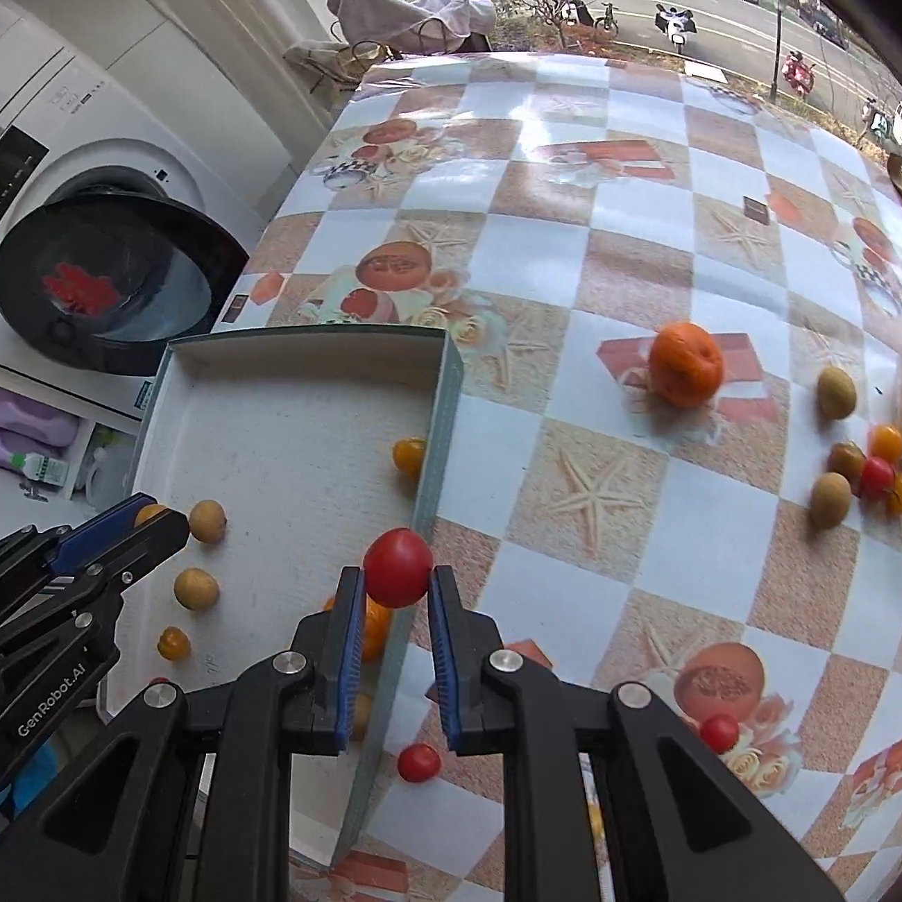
Q: If you reflected this image in a mirror held along its bottom edge, would the reflection show the orange at (683, 361) to the left or right of the red cherry tomato at (398, 562)?
[A] left
[B] right
A: [B]
Q: Treating the image as a 2D array with row 0 at the bottom, is the red cherry tomato at (398, 562) in a higher-numbered row than the orange at (683, 361)?
[A] yes
[B] no
A: [B]
Q: If the camera were centred on the orange at (683, 361) and should pan to centre the red cherry tomato at (398, 562), which pan direction would be an error, left or right?
[A] right
[B] left
A: [A]
